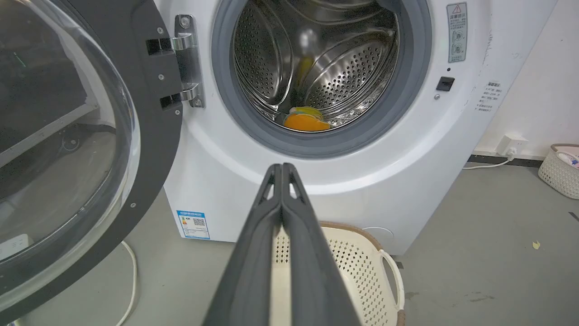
Question: For this image, determine the depth of the spot at pixel 205,18. Report lengths in cm. Digits only.
Answer: 32.0

Question: How far is the spot at pixel 206,64 from me, looking through this camera, in cm? Digits only.
Answer: 35.7

Question: Straight-line distance, the spot at pixel 51,304 to the spot at pixel 228,41, in cm? Digits only.
Answer: 69.0

Question: What is the distance between the camera and the spot at pixel 228,41, in cm? Digits only.
Answer: 33.4

Question: depth from camera for the spot at pixel 152,246
Report lengths in cm. Digits only.
Answer: 60.4

Question: In this picture, how far from the camera is the spot at pixel 165,276, in cm? Digits only.
Answer: 54.2

